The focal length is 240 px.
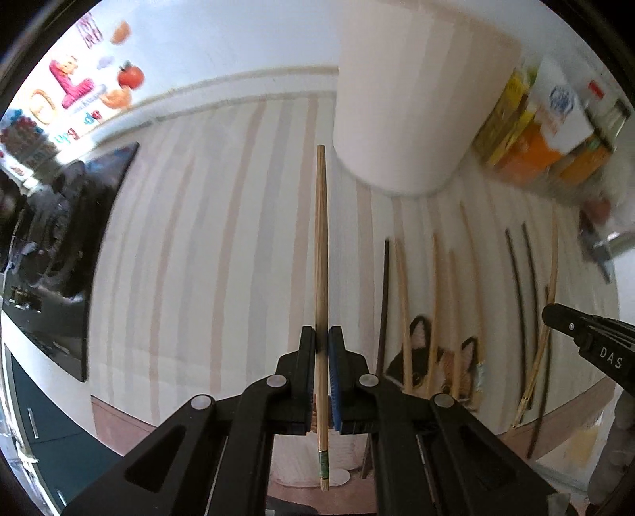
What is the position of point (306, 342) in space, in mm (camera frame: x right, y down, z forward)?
(-7, 32, 108)

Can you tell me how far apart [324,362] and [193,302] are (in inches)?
7.55

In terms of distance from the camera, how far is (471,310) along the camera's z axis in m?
0.239

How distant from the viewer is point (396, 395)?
7.1 cm

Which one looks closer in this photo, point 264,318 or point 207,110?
point 264,318

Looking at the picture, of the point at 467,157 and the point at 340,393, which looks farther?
the point at 467,157

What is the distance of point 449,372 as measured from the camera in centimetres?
21.2

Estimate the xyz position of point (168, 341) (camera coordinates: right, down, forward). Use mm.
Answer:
(-178, 81, 235)

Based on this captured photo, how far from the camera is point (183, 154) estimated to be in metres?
0.294

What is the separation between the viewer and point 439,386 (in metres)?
0.210

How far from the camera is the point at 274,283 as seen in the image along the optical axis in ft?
0.823

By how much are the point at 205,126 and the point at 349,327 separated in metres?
0.363

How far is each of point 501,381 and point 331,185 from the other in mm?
324

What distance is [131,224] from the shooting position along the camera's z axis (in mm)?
269

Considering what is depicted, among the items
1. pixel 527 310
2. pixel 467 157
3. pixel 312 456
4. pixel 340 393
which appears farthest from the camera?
pixel 467 157

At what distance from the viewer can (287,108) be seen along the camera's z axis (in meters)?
0.310

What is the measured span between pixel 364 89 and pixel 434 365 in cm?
26.5
